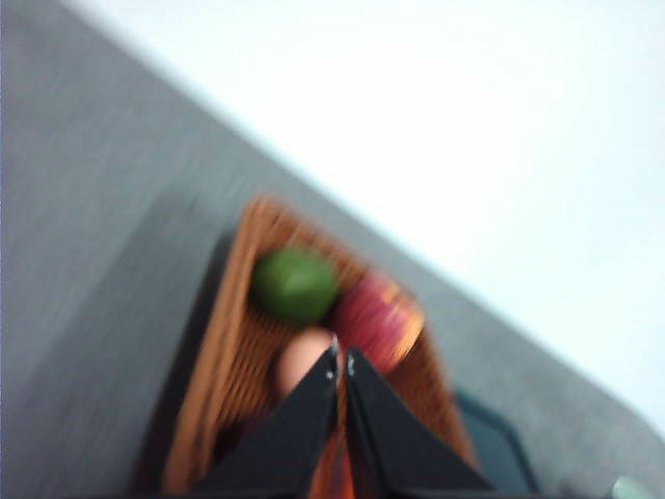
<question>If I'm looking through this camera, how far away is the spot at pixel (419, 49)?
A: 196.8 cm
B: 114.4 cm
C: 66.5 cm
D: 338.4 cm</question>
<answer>C</answer>
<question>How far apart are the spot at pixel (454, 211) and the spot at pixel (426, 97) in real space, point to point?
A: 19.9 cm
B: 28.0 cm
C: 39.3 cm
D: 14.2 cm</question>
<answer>A</answer>
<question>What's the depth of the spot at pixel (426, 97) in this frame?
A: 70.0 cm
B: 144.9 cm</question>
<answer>A</answer>
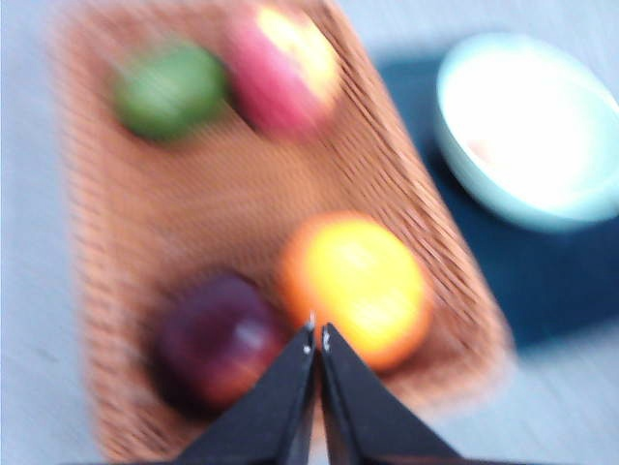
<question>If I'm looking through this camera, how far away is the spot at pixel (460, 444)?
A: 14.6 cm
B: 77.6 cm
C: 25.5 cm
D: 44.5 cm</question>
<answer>C</answer>
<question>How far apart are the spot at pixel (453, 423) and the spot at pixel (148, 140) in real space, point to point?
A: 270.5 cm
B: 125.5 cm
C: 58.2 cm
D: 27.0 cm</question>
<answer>D</answer>
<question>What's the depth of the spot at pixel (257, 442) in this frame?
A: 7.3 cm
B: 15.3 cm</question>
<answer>A</answer>
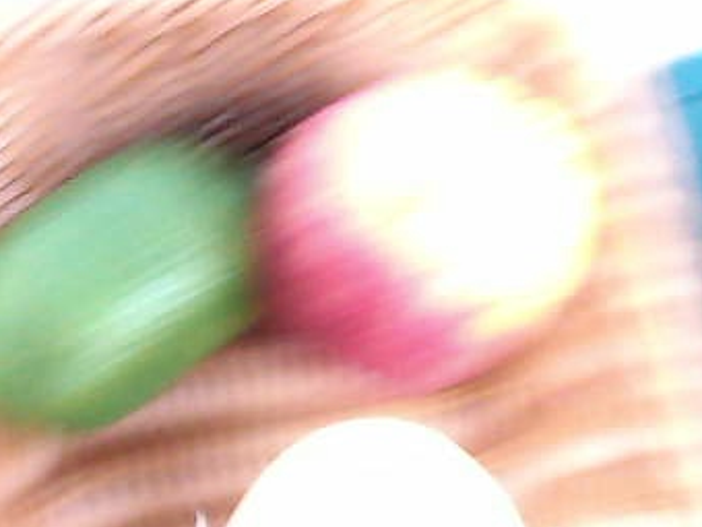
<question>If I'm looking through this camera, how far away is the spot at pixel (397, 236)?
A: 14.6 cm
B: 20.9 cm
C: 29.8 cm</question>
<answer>B</answer>
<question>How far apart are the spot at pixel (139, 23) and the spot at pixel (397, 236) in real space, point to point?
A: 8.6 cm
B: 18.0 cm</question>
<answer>A</answer>
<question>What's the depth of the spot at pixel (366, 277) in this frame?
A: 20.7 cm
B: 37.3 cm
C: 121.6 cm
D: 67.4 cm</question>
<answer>A</answer>
